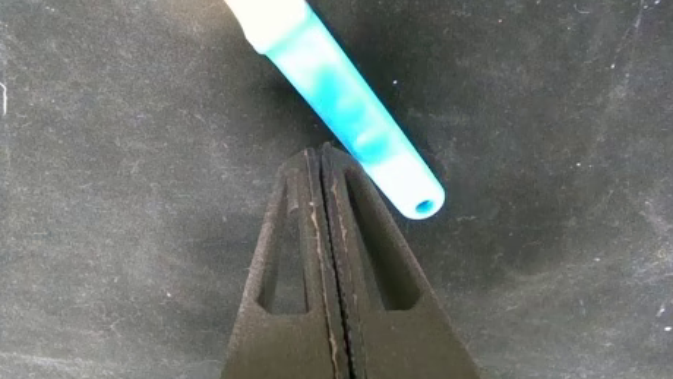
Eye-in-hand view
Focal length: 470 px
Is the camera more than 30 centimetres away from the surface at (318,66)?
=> No
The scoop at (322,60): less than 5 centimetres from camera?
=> No
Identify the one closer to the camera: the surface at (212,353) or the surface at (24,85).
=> The surface at (24,85)
